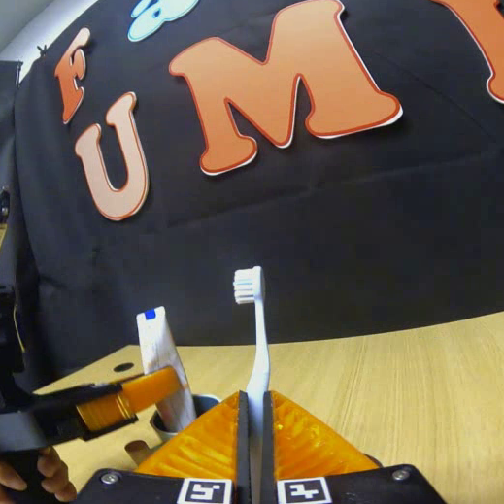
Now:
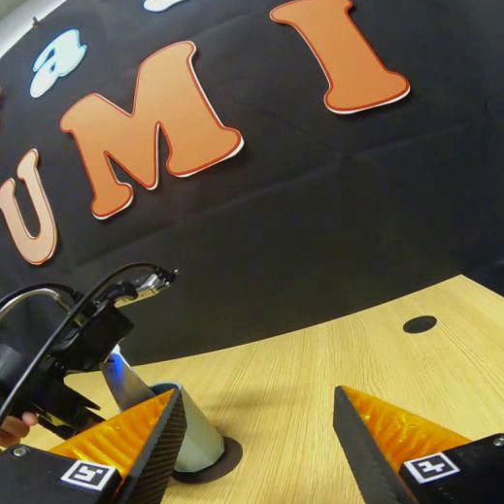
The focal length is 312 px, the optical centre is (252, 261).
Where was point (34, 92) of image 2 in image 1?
[133, 37]
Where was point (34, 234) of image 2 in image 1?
[118, 186]
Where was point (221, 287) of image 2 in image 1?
[346, 271]
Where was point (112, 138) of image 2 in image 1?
[237, 85]
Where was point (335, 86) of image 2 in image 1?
[496, 75]
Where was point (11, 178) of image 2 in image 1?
[97, 124]
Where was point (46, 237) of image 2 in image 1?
[133, 190]
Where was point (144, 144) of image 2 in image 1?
[279, 95]
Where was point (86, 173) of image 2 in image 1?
[199, 121]
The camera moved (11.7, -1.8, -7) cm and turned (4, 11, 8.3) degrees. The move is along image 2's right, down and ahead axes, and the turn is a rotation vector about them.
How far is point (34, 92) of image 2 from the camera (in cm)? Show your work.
Same point in image 1: (133, 37)
Lens distortion: too large to triangulate
Estimated depth ≈ 54.5 cm
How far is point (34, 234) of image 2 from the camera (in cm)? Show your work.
Same point in image 1: (118, 186)
Lens distortion: too large to triangulate
Estimated depth ≈ 66.8 cm
